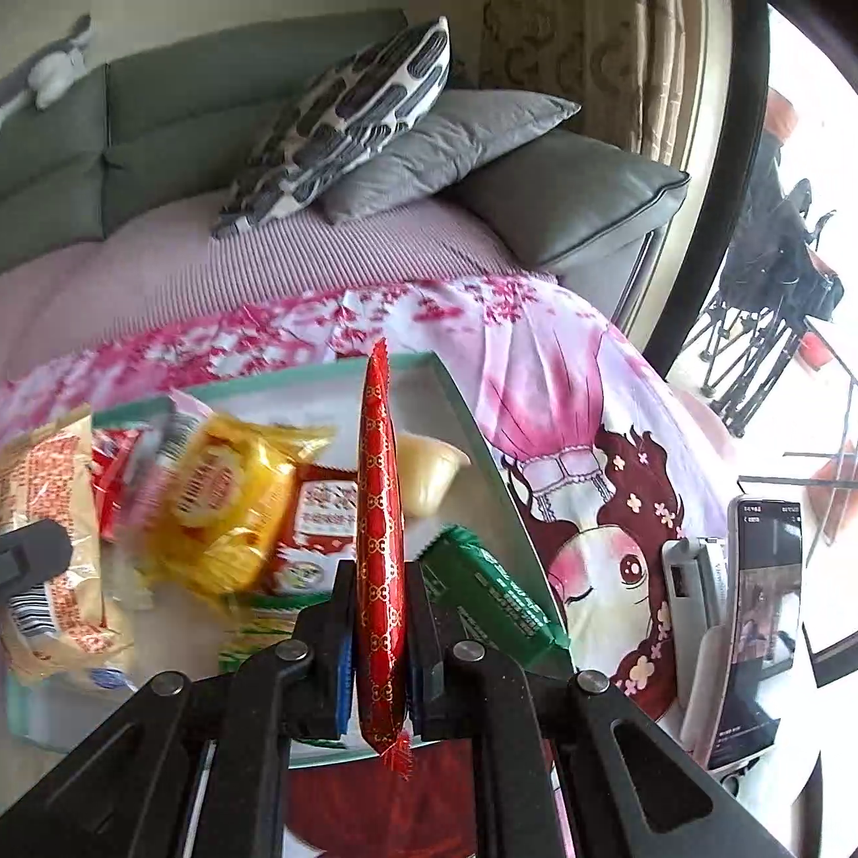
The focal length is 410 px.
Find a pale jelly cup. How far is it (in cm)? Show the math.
Location: (429, 472)
Endpoints: (433, 438), (433, 515)
Size in pixels = 515 - 438 = 77 px
Real size ~ 4.1 cm
Depth = focal length * real size / size in pixels = 410 * 4.1 / 77 = 21.8 cm
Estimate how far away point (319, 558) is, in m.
0.19
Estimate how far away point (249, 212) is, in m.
0.45
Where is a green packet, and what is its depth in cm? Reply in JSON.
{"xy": [499, 594], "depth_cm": 16.2}
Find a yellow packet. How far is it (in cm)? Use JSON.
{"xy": [228, 502], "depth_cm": 17.2}
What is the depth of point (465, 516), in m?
0.23
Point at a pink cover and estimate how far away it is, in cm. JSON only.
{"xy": [261, 264], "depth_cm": 41.9}
